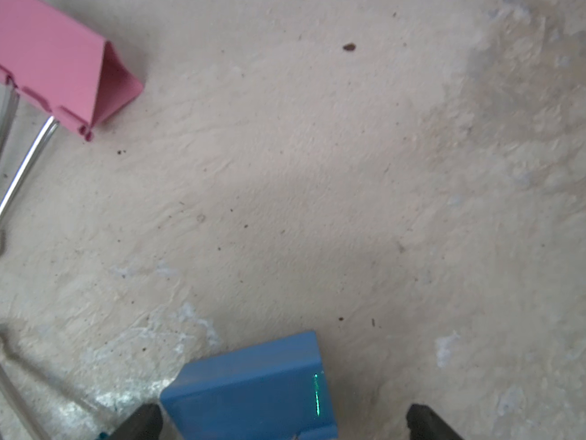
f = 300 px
If the hand sits mid-frame, which side of it, left or right, has less room to spare because of the pink clip at (60, 62)?

left

If you covered the left half of this photo with your hand, would most of the pink clip at (60, 62) still be visible?

no

